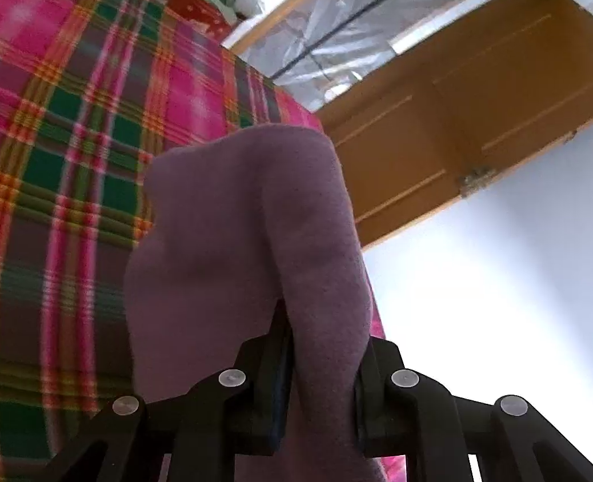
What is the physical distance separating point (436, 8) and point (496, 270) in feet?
4.93

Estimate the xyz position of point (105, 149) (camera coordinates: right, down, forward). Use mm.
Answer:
(-184, -84, 293)

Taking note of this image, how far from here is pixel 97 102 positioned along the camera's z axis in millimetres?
301

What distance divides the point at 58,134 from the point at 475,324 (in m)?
1.63

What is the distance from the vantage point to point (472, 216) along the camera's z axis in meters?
1.54

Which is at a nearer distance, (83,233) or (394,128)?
(83,233)

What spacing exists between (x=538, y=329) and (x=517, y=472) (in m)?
1.57

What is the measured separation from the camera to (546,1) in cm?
121.6

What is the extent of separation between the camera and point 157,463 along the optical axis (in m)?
0.07

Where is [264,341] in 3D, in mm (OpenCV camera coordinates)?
(-10, 30, 101)

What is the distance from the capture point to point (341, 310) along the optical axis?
95 millimetres

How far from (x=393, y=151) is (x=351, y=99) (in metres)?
0.56

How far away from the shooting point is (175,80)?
0.42 m

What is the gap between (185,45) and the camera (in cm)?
47.2

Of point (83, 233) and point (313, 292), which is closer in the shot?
point (313, 292)

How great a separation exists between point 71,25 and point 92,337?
0.35m

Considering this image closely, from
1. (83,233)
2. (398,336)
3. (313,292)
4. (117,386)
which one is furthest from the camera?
(398,336)

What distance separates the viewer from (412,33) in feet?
5.78

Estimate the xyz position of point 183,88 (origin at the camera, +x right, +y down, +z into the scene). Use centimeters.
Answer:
(-15.7, -20.3, 42.8)

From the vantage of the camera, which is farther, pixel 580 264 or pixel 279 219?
pixel 580 264

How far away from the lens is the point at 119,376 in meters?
0.22

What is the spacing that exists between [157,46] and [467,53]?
1.71m

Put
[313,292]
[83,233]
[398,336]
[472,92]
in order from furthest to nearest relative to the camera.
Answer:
[398,336] > [472,92] > [83,233] > [313,292]
